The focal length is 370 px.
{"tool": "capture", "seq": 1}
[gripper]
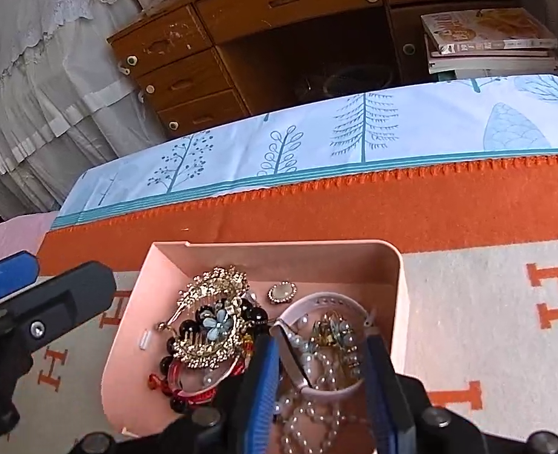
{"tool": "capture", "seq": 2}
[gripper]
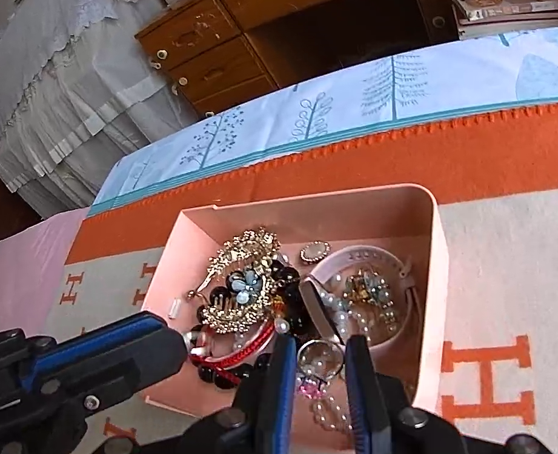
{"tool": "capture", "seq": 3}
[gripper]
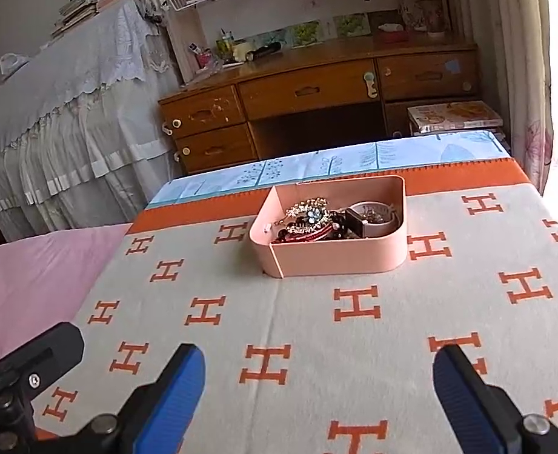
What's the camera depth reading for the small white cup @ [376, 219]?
43.9 cm

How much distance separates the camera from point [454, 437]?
21.6 cm

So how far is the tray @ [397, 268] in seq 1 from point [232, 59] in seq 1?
104.3 cm

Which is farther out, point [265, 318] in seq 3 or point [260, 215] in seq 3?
Point [260, 215] in seq 3

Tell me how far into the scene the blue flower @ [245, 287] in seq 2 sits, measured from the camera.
22.0 cm

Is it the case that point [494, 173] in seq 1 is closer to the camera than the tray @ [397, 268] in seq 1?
No

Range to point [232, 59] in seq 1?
105.5 cm

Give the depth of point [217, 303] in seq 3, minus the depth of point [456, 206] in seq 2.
21.3 cm

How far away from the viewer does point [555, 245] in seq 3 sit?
32.6 cm

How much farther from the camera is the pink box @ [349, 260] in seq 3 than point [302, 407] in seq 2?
20.1 cm

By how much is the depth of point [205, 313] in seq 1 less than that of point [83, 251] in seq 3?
69.1 cm

